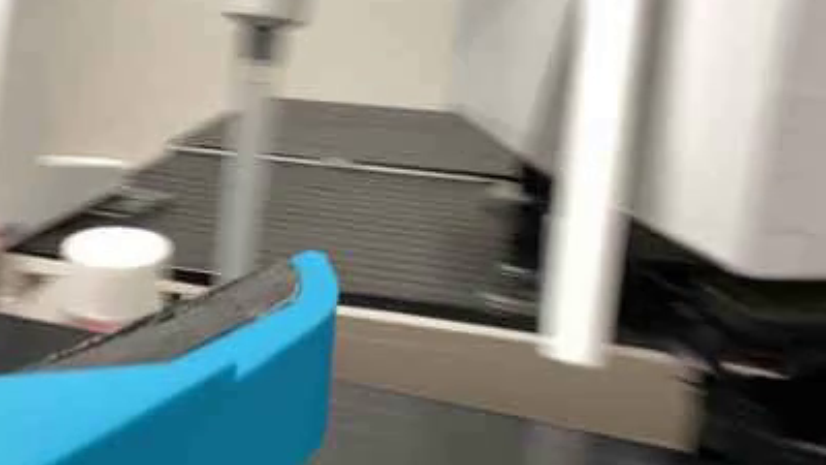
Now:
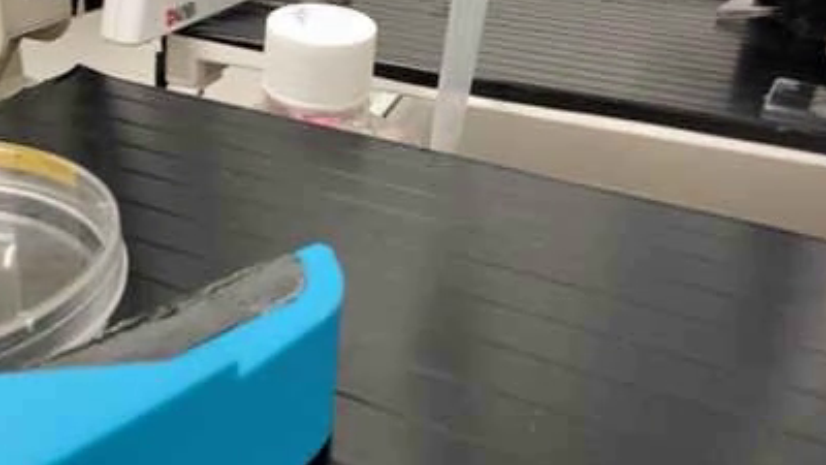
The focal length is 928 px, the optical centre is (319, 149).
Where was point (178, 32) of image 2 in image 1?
[1, 249]
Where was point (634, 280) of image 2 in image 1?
[334, 458]
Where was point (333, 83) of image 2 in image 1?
[125, 297]
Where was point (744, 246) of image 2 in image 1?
[428, 422]
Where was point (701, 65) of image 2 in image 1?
[456, 253]
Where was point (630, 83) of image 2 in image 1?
[388, 275]
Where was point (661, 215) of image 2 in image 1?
[372, 400]
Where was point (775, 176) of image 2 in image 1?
[490, 352]
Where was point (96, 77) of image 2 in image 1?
out of view
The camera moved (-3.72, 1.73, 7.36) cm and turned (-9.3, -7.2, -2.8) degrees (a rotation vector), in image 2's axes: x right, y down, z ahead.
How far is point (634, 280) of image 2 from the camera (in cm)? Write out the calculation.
Same point in image 1: (334, 458)
Lens distortion: small
Corrected for the turn = (334, 458) rotated by (9.3, 7.2, 2.8) degrees = (438, 303)
Shift in x = 438 - 634 = -196 px
Pixels from centre = 438 - 319 = 119 px
Depth = (focal length * move right - pixels from centre * move ahead) / shift = (928 * (-3.72) - 119 * 7.36) / (-196) = (-3452.16 - 875.84) / (-196) = -4328 / (-196) = 22.1 cm
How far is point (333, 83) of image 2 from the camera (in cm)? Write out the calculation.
Same point in image 1: (125, 297)
Lens distortion: small
Corrected for the turn = (125, 297) rotated by (9.3, 7.2, 2.8) degrees = (243, 137)
Shift in x = 243 - 333 = -90 px
Pixels from centre = 243 - 319 = -76 px
Depth = (focal length * move right - pixels from centre * move ahead) / shift = (928 * (-3.72) - (-76) * 7.36) / (-90) = (-3452.16 - (-559.36)) / (-90) = -2892.8 / (-90) = 32.1 cm
